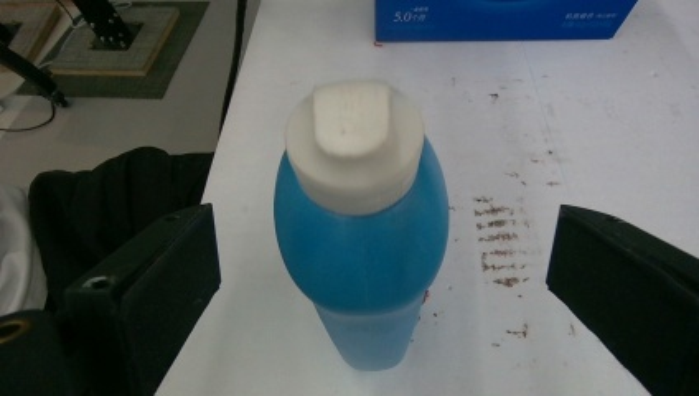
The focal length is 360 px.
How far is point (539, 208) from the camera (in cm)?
27.5
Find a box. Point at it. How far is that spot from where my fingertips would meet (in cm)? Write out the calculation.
Where the fingertips would meet: pixel (377, 218), depth ≈ 11.2 cm
Box: pixel (501, 18), depth ≈ 35.3 cm
Forward = object depth − fingertip depth = 35.3 − 11.2 = 24.1 cm
Right of the fingertips ≈ 14.3 cm
Down from the fingertips ≈ -18.3 cm
Straight-line distance = √(forward² + right² + down²) = √(24.1² + 14.3² + (-18.3)²) = 33.5 cm
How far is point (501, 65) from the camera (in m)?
0.357
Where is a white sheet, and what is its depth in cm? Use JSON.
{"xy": [595, 139], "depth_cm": 30.5}
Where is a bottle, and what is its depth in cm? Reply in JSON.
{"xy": [363, 240], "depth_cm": 8.8}
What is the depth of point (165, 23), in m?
1.511
